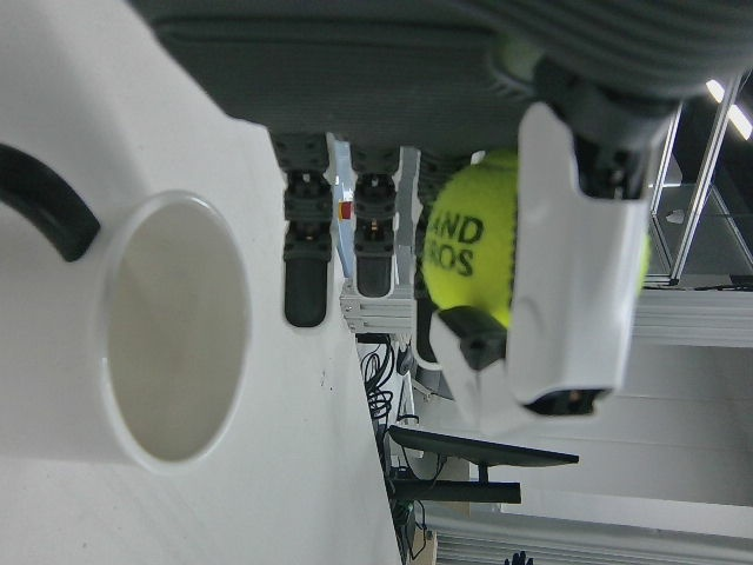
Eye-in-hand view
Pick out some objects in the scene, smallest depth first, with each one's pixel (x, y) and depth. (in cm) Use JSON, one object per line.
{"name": "white mug", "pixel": [124, 338], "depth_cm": 23.5}
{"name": "black monitor", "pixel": [485, 454], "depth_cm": 98.2}

